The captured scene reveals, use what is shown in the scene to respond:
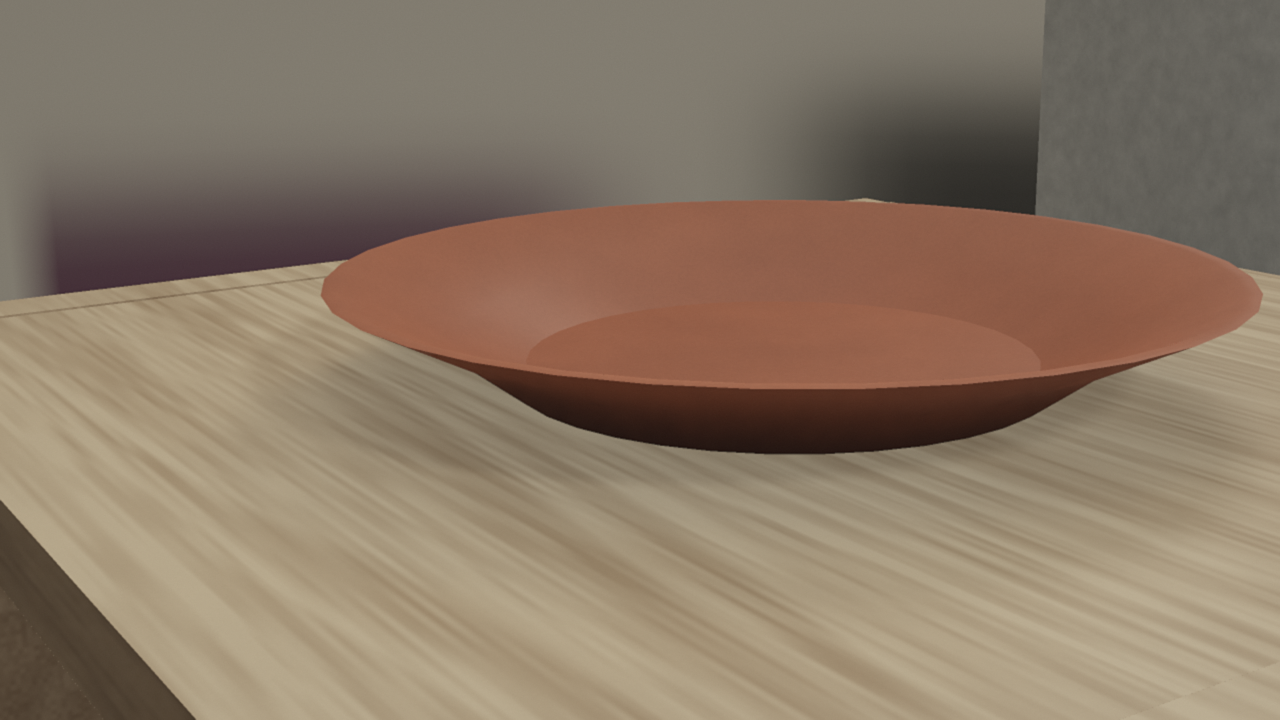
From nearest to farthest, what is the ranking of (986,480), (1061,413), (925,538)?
(925,538) → (986,480) → (1061,413)

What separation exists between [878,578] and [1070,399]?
4.06 inches

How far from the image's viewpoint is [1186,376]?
340mm

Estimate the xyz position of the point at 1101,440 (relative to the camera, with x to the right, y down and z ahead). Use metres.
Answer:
(0.081, 0.014, 0.299)

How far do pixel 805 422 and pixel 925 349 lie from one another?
7.7 centimetres

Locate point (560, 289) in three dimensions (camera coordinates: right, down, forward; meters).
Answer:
(-0.018, -0.016, 0.384)

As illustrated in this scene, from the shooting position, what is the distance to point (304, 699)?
0.661 ft

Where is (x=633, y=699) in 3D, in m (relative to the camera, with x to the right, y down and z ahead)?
(-0.001, 0.040, 0.201)

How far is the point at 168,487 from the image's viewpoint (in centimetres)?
27.9

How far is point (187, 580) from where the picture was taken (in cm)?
23.9

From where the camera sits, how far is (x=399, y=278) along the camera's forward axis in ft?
1.165

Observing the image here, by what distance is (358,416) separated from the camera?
319 mm

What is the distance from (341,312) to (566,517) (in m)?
0.069

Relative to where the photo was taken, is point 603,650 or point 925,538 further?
point 925,538

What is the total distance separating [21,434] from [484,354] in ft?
0.282

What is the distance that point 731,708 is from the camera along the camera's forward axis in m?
0.198

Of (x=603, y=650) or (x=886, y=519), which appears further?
(x=886, y=519)

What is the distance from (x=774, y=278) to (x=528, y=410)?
3.90 inches

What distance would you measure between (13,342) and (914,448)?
20.5 centimetres

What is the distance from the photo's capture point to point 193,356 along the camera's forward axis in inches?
14.36

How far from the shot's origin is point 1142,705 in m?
0.198

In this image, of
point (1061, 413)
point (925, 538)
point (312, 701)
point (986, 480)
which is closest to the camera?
point (312, 701)
